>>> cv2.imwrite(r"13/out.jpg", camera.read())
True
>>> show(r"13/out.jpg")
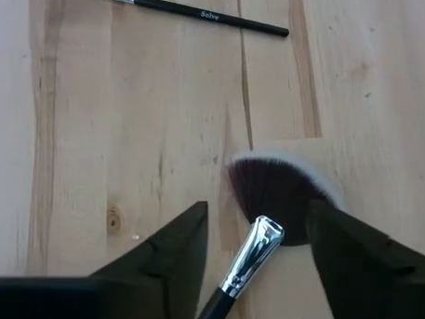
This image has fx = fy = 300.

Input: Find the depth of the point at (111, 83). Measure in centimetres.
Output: 19.4
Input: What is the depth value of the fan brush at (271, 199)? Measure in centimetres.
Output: 17.1
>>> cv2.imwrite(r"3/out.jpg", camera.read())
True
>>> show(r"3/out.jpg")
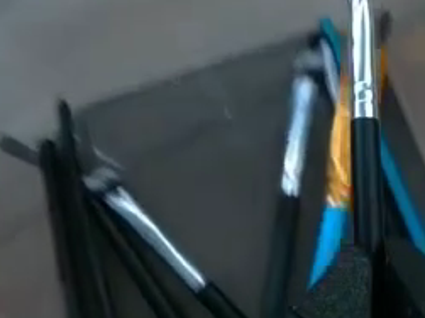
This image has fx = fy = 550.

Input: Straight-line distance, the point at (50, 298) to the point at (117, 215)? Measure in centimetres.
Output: 3.3
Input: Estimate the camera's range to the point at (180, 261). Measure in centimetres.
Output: 17.6
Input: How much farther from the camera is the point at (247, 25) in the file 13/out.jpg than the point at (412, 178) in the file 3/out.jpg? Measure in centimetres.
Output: 2.8
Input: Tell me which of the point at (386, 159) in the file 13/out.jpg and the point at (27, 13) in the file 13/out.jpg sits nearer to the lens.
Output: point at (386, 159) in the file 13/out.jpg
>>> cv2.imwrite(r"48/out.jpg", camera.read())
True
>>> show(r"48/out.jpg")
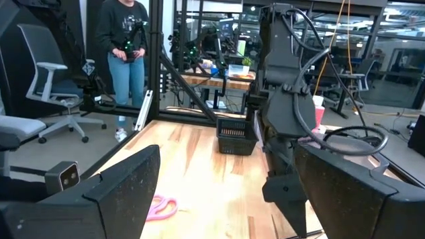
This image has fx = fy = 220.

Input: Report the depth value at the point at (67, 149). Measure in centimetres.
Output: 219.6
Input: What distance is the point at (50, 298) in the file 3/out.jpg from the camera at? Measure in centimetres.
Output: 18.4
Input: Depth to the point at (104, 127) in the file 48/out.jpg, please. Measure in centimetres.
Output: 280.9
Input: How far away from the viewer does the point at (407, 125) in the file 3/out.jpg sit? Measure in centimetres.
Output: 17.5
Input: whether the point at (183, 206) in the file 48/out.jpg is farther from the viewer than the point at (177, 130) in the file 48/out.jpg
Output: no
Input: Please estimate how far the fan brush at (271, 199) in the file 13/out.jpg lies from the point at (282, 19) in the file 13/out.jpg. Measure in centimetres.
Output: 12.3
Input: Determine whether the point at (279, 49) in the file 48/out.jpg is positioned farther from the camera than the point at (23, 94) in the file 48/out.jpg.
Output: no
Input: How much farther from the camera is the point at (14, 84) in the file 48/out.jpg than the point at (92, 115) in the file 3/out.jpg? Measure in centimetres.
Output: 211.2
